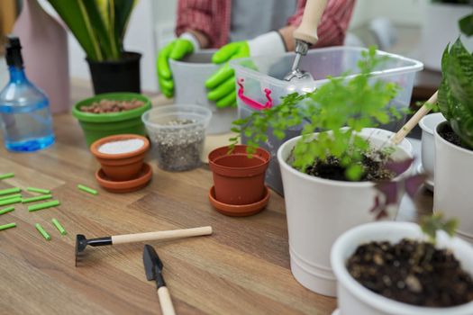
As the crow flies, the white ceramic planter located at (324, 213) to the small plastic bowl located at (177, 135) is 14.0 in.
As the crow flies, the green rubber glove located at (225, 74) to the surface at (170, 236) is 13.2 in.
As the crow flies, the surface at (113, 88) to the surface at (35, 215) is 13.9 in.
